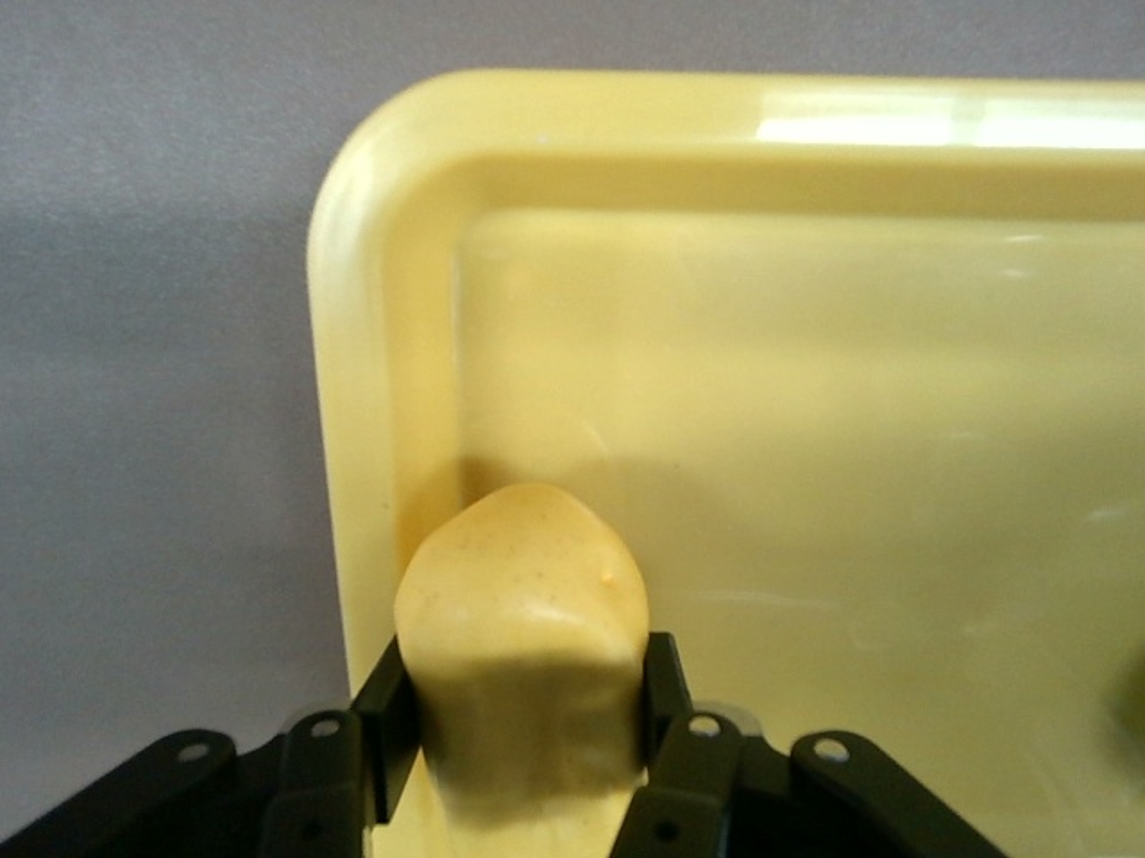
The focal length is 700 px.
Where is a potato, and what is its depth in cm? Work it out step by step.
Position in the image: (521, 608)
Opposite edges: (412, 680), (648, 621)
Apparent span = sqrt((648 - 412)^2 + (680 - 621)^2) = 243 px
True span ≈ 4.6 cm
Depth = focal length * true span / apparent span = 700 * 4.6 / 243 = 13.3 cm
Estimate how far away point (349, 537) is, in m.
0.170
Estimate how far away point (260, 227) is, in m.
0.166
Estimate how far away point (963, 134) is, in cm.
13.9
